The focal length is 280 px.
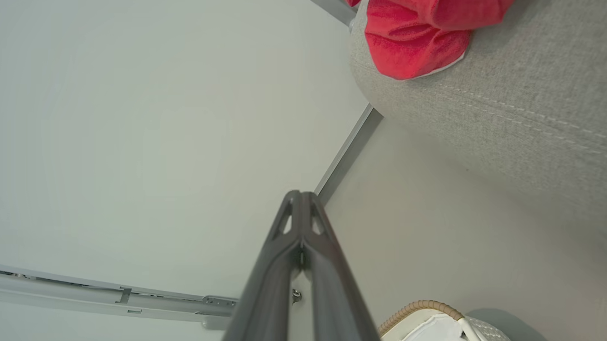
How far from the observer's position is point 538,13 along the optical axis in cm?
17.0

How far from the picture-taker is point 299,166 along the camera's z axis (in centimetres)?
83.4

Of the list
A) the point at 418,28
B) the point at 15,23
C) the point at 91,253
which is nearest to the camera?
the point at 418,28

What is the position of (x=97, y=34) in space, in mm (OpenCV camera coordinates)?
(-434, -287, 569)

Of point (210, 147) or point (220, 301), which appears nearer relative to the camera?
point (210, 147)

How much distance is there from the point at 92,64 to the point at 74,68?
39 millimetres

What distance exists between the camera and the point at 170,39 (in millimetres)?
613

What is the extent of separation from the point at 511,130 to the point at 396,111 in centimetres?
16.5

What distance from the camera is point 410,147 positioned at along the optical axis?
0.731 m

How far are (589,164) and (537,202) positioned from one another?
76 millimetres

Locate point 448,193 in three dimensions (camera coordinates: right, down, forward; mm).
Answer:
(309, 50, 586)

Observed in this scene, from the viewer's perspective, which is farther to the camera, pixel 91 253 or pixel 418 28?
pixel 91 253

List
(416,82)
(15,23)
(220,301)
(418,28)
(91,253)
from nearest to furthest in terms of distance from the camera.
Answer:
(418,28), (416,82), (15,23), (91,253), (220,301)

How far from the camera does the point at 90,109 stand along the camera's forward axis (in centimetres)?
61.9

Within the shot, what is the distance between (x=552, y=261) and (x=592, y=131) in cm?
36.9

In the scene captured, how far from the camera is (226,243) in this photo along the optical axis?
35.07 inches

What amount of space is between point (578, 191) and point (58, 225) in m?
1.023

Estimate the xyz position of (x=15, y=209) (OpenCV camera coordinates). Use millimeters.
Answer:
(-767, 102, 658)

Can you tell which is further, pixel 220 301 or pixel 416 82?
pixel 220 301

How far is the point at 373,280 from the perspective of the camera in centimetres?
66.2

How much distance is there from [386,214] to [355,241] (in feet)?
0.405

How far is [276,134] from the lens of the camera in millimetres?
773

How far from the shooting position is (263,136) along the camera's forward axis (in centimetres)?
76.6
